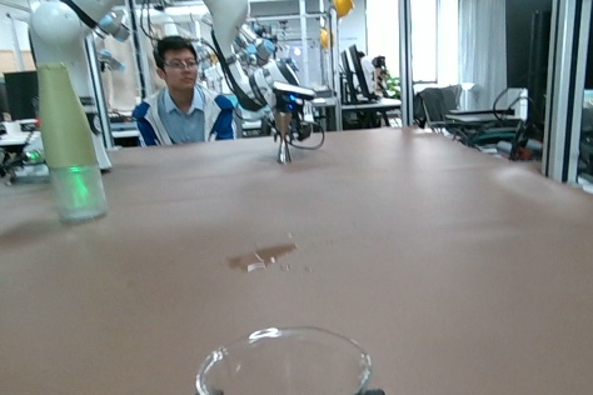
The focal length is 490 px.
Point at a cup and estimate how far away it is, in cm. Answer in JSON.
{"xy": [283, 390], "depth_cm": 16.4}
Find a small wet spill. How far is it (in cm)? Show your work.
Position in the image: (263, 258)
Opposite edges: (231, 266), (291, 251)
Span in pixels = sqrt((291 - 231)^2 + (266 - 251)^2) = 62 px
Actual span: about 7.1 cm
Distance from the camera = focal length * actual span / span in pixels = 490 * 7.1 / 62 = 56.1 cm
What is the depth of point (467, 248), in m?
0.523
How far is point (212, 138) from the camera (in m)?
2.317
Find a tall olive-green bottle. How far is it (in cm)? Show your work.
Position in the image: (71, 159)
Opposite edges: (50, 64), (85, 221)
Span in pixels = sqrt((85 - 50)^2 + (221 - 64)^2) = 161 px
Actual span: about 23.1 cm
Distance from the camera = focal length * actual span / span in pixels = 490 * 23.1 / 161 = 70.3 cm
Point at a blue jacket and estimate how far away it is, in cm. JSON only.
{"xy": [218, 109], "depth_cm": 230.3}
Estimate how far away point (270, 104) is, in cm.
118.3
